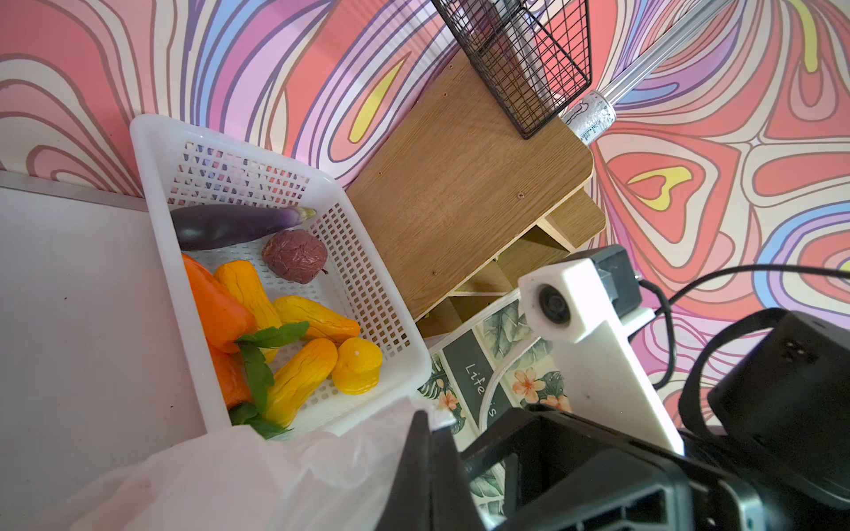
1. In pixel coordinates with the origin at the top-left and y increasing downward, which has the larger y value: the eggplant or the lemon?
the lemon
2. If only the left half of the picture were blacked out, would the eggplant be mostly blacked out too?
yes
